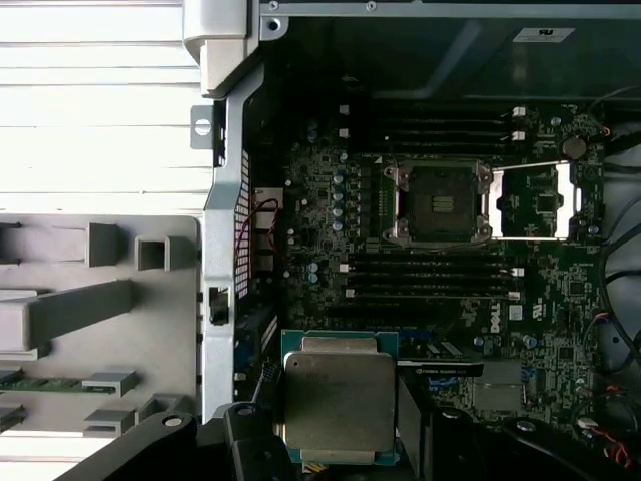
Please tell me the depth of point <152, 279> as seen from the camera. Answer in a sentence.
The depth is 37 cm.
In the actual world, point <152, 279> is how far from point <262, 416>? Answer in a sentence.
They're about 30 cm apart.
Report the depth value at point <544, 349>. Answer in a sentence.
It's roughly 35 cm from the lens.
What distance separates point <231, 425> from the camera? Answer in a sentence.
I'd estimate 10 cm.
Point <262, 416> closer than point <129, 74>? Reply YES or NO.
YES.
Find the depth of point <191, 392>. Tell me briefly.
About 37 cm from the camera.
